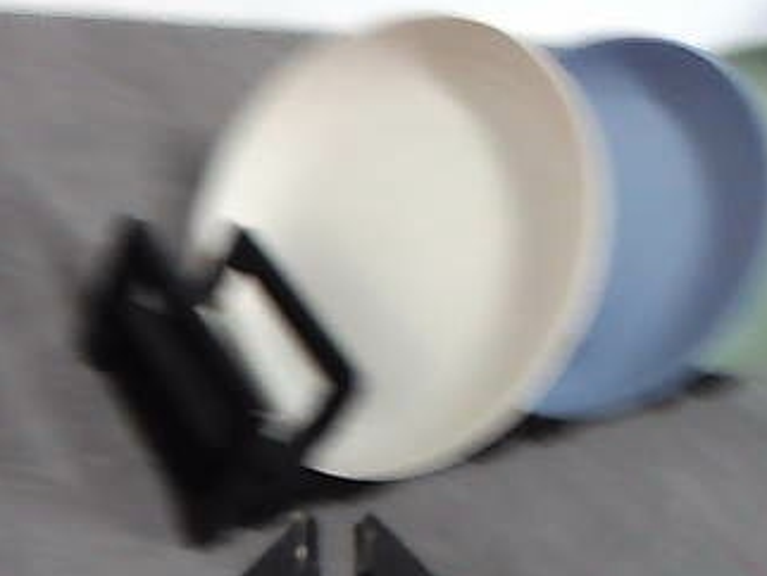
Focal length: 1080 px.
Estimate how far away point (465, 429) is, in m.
0.422
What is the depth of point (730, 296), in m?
0.492
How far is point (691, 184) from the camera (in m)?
0.519
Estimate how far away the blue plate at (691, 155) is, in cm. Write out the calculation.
True size ≈ 17.9 cm
Edge pixels: (648, 401), (669, 42)
Size in the image = √((669 - 648)² + (401 - 42)²) = 360 px
Depth = focal length · true size / size in the image = 1080 · 17.9 / 360 = 53.7 cm
